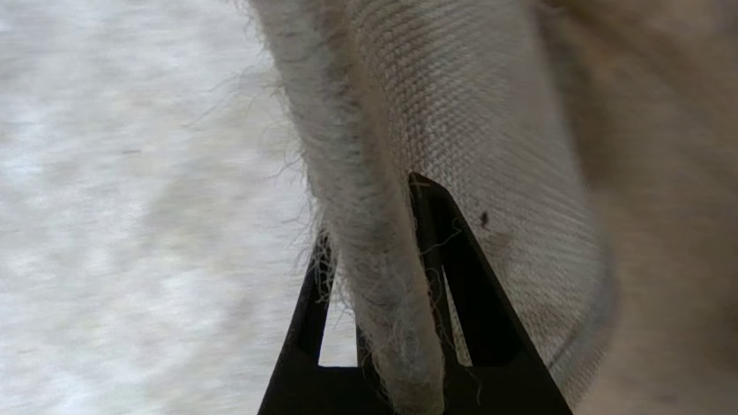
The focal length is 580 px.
From the camera's point of view, how much farther is the surface at (117, 258) than the surface at (226, 32)?

74 mm

I want to know how far the surface at (603, 401) is from the camera.

562 mm

The surface at (622, 203) and the surface at (236, 181): which of them is farther from the lens?

The surface at (622, 203)

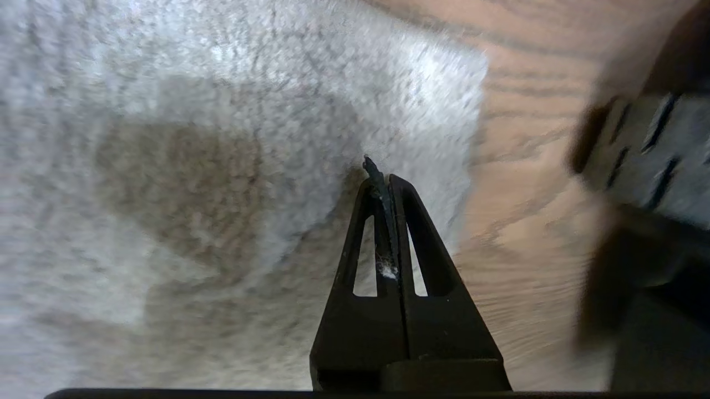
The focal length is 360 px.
From the camera's point of view, how much farther is the surface at (530, 195) than the surface at (190, 200)?

111 mm

I want to know how far the surface at (602, 40) is from the camera.

210 mm

The surface at (548, 45) and the surface at (96, 371): which of them is farther from the lens?

The surface at (548, 45)

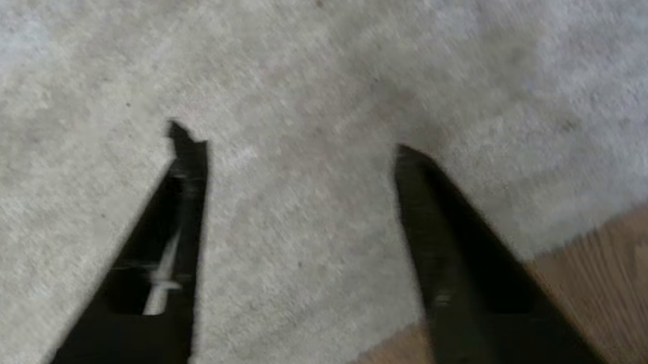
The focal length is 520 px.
I want to know how far the surface at (633, 160) is from the camera.

442 mm

The surface at (645, 264) and the surface at (70, 240): which of them is farther from the lens?

The surface at (645, 264)

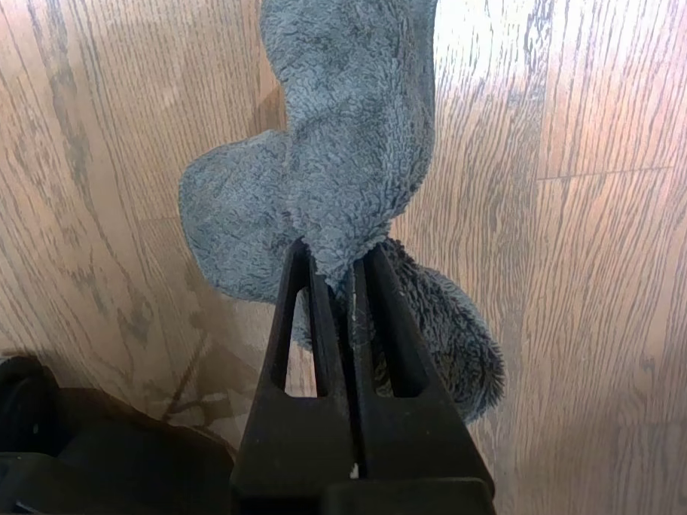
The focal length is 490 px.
I want to know how far the surface at (169, 72) is from the camera.

406 mm

